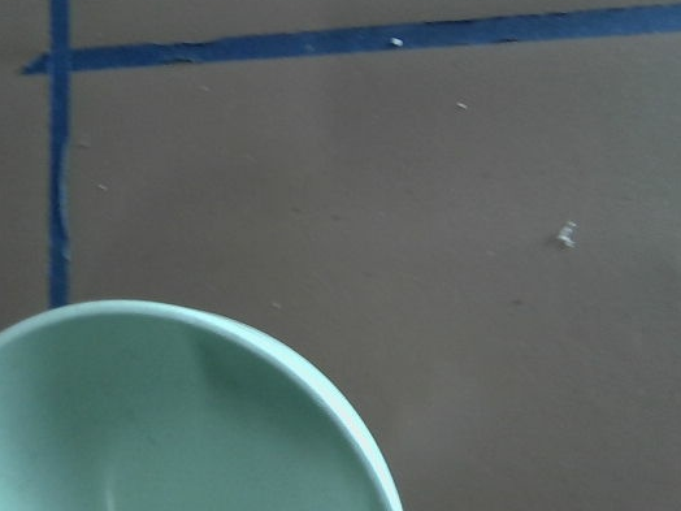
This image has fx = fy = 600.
In this picture, how far from the camera is pixel [536, 278]? Tell me briefly.
Roughly 22 centimetres from the viewpoint.
How far away from the viewer does pixel [100, 39] sit? Answer in a sentence.
The camera is 26 centimetres from pixel [100, 39].
If I drew a straight line from pixel [361, 333] to pixel [100, 39], how long would it be? Answer in a sentence.
My estimate is 17 centimetres.
Tell me the distance between the camera and pixel [221, 131]. Tell me briefly.
Somewhere near 24 centimetres.
camera to pixel [352, 135] distance pls
Tell me briefly.
Estimated at 23 centimetres.
